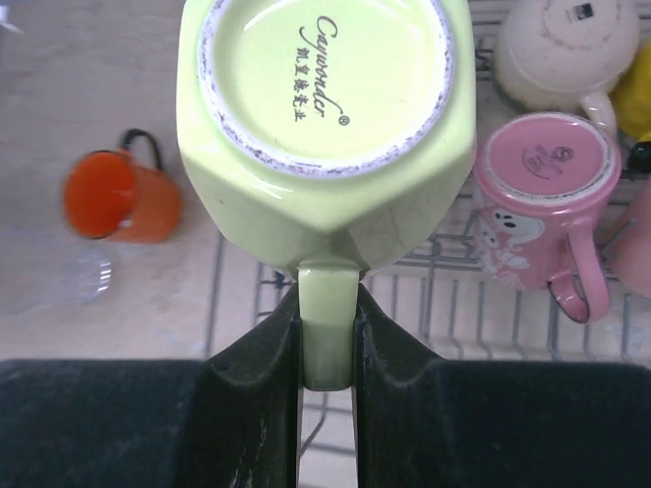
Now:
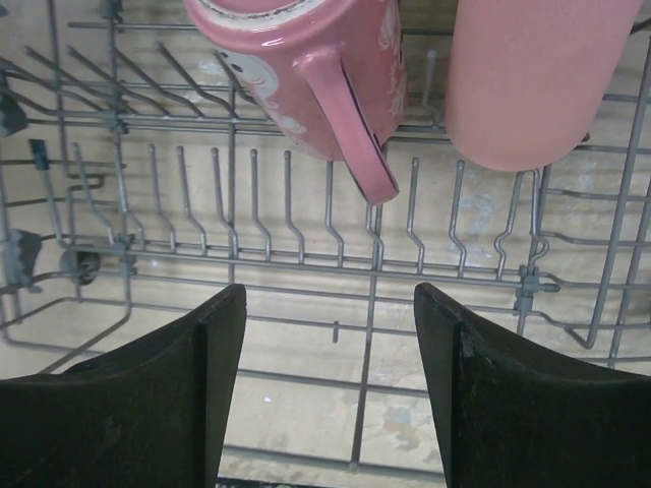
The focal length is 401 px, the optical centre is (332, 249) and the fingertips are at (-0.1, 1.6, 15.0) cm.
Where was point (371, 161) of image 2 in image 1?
[604, 289]
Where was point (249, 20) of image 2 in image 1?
[544, 199]
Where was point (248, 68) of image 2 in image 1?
[522, 225]
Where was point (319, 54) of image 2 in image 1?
[584, 219]
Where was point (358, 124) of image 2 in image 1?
[598, 264]
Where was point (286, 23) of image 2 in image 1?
[572, 202]
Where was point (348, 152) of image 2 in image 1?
[592, 283]
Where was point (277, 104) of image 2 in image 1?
[521, 248]
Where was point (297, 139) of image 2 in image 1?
[509, 273]
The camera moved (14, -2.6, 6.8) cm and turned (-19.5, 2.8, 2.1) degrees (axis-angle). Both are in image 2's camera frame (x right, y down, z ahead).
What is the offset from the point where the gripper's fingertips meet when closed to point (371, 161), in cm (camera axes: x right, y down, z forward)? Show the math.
In image 1: (604, 289)
Lens distortion: small
Corrected for the turn = (604, 289) rotated by (19.5, -2.8, -2.1) degrees = (582, 142)
Disparity in x = 582 − 371 = 211 px
Pixels from centre = 582 − 332 = 250 px
Depth = (focal length × move right − pixels from centre × move ahead) / disparity = (401 × 14 − 250 × 6.8) / 211 = (5614 − 1700) / 211 = 3914 / 211 = 18.5 cm
Right of the camera = (x − centre x) × depth / focal length = (371 − 332) × 18.5 / 401 = 1.8 cm
Down from the camera = (y − centre y) × depth / focal length = (161 − 249) × 18.5 / 401 = -4.1 cm
Offset = (right, down, depth) − fingertips = (1.8, -4.1, 18.5) − (-0.1, 1.6, 15.0) = (1.9, -5.7, 3.5) cm
Between the fingers? no
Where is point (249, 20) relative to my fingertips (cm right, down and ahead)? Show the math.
In image 1: (544, 199)
Lens distortion: small
Corrected for the turn = (544, 199) rotated by (19.5, -2.8, -2.1) degrees = (537, 43)
Disparity in x = 537 − 249 = 288 px
Pixels from centre = 537 − 332 = 205 px
Depth = (focal length × move right − pixels from centre × move ahead) / disparity = (401 × 14 − 205 × 6.8) / 288 = (5614 − 1394) / 288 = 4220 / 288 = 14.7 cm
Right of the camera = (x − centre x) × depth / focal length = (249 − 332) × 14.7 / 401 = -3.0 cm
Down from the camera = (y − centre y) × depth / focal length = (20 − 249) × 14.7 / 401 = -8.4 cm
Offset = (right, down, depth) − fingertips = (-3.0, -8.4, 14.7) − (-0.1, 1.6, 15.0) = (-2.9, -10.0, -0.3) cm
Between the fingers? no
